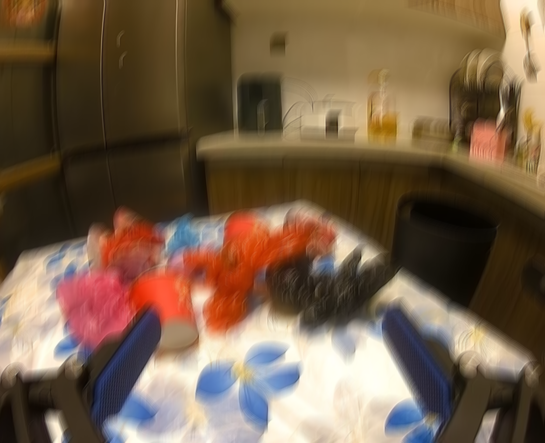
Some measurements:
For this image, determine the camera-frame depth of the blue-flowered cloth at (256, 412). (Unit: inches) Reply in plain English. The depth of the blue-flowered cloth at (256, 412) is 7.8 inches.
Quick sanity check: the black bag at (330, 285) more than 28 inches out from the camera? No.
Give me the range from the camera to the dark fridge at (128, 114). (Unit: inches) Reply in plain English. Measured from the camera, the dark fridge at (128, 114) is 34.8 inches away.
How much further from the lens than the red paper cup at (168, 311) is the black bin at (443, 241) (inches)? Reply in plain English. The distance from the camera to the black bin at (443, 241) exceeds that to the red paper cup at (168, 311) by 5.4 inches.
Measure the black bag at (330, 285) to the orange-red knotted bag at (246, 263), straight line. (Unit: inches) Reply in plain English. The 3D distance between the black bag at (330, 285) and the orange-red knotted bag at (246, 263) comes to 3.9 inches.
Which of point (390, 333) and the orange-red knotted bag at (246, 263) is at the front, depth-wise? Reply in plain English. Looking at point (390, 333) and the orange-red knotted bag at (246, 263), what sits nearer the lens is point (390, 333).
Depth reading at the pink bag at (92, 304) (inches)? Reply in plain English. The z-distance from the camera to the pink bag at (92, 304) is 9.6 inches.
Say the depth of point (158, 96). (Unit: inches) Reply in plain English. The camera sees point (158, 96) at a depth of 33.4 inches.
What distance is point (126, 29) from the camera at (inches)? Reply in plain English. The image puts point (126, 29) at a depth of 29.4 inches.
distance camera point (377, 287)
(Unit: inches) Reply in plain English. The z-distance from the camera to point (377, 287) is 11.7 inches.
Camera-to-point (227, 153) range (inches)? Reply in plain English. Judging by eye, point (227, 153) is 40.7 inches from the camera.
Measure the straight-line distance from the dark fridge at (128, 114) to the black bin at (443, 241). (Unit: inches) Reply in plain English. As the crow flies, the dark fridge at (128, 114) to the black bin at (443, 241) is 42.2 inches.
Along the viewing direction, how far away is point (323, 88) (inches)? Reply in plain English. Relative to the camera, point (323, 88) sits at a depth of 54.4 inches.
